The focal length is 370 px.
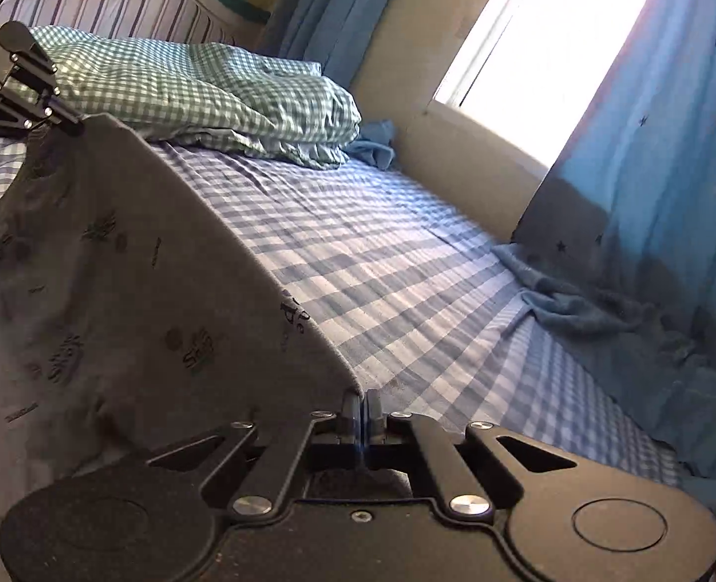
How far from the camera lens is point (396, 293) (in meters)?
0.526

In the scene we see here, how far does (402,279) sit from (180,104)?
518 mm

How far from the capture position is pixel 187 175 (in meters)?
0.544

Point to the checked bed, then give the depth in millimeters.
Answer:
(407, 265), 620 millimeters

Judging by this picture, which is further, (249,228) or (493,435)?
(249,228)

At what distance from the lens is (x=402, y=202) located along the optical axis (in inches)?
36.28

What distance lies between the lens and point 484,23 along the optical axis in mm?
977

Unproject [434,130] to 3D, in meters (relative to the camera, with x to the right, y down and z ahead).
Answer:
(0.256, -0.543, 1.150)

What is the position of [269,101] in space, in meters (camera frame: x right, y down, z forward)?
(-0.189, -0.408, 0.708)

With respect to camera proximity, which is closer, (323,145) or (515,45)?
(323,145)

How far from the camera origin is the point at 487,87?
42.22 inches

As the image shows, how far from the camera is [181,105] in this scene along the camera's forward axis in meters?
0.569

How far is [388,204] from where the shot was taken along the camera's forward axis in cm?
86.6

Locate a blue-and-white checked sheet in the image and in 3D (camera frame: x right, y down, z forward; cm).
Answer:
(382, 275), at (3.7, -2.2, 55.0)

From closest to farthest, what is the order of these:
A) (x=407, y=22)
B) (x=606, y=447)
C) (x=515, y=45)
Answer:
(x=606, y=447) → (x=515, y=45) → (x=407, y=22)

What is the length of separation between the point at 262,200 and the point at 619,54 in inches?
43.15

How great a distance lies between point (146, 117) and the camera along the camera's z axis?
1.763ft

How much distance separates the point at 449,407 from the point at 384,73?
1233 millimetres

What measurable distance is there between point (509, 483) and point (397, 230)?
0.688 metres
